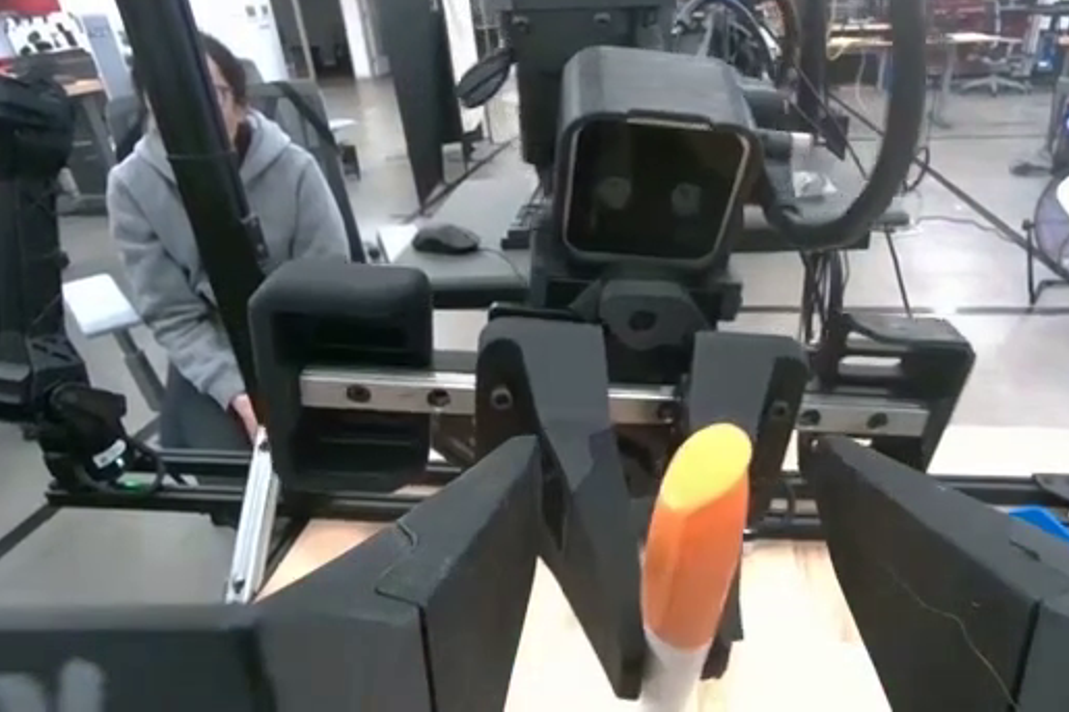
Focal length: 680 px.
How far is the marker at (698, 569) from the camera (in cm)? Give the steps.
True span ≈ 1.4 cm
Endpoints: (643, 560), (734, 575)
Span in pixels = sqrt((734 - 643)^2 + (575 - 560)^2) = 92 px
Distance = focal length * true span / span in pixels = 680 * 1.4 / 92 = 10.3 cm
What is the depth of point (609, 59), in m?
0.174
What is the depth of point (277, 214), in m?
1.308
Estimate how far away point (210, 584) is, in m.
1.681
